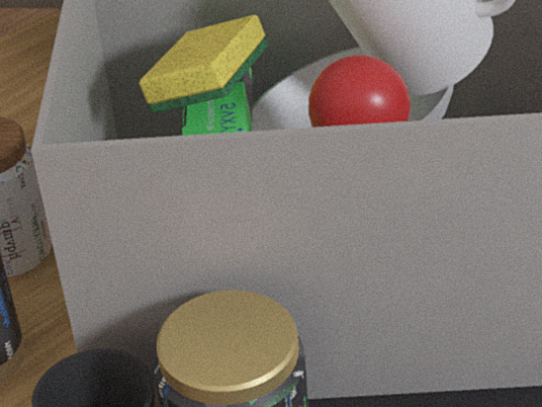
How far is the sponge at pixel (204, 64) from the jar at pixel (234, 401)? Roughly 8.9 in in a straight line.
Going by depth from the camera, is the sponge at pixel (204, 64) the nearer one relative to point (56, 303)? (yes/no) Yes.
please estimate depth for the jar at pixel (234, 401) Close to 27.1 in.
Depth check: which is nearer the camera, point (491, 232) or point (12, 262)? Point (491, 232).
